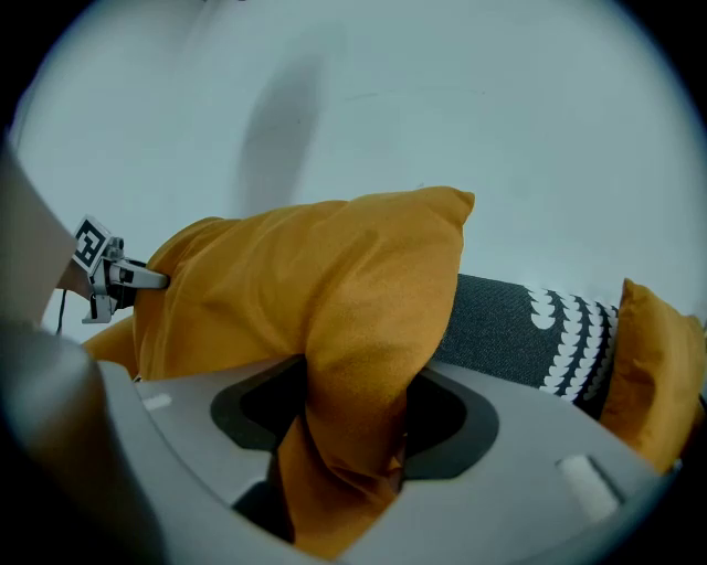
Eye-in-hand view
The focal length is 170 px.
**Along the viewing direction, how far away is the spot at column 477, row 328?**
18.6cm

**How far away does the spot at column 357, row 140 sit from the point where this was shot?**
23.1cm

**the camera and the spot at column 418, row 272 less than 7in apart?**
yes

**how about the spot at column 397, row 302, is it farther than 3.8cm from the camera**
yes

